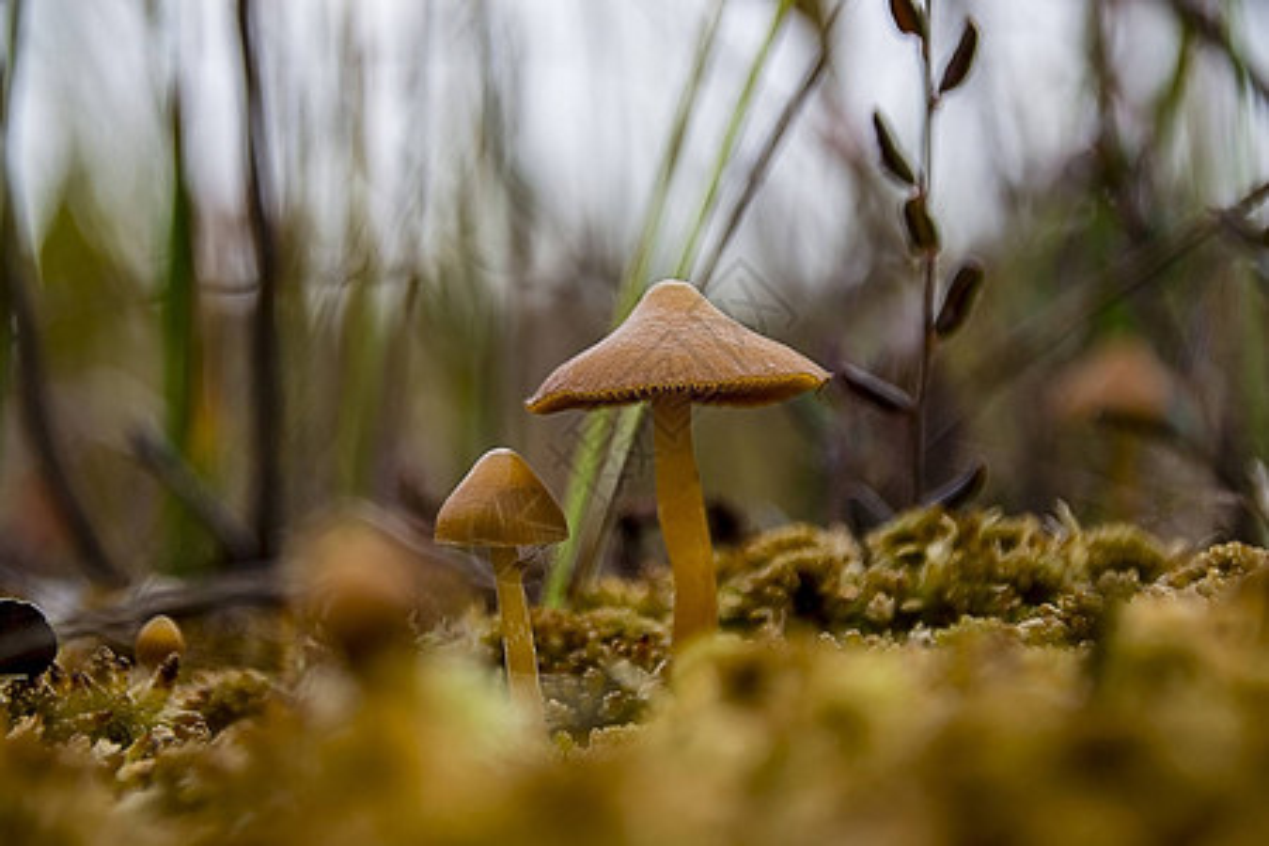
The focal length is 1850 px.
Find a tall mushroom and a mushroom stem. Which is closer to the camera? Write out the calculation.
Tall mushroom: at (672, 382), depth ≈ 20.9 cm
Mushroom stem: at (683, 520), depth ≈ 23.2 cm
Depths: 20.9 < 23.2
Closer: tall mushroom
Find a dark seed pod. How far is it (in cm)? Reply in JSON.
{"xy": [875, 390], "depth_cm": 26.4}
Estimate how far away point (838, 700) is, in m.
0.146
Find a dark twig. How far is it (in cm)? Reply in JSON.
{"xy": [179, 602], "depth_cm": 25.4}
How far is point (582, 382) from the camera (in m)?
0.213
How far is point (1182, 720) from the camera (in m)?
0.138
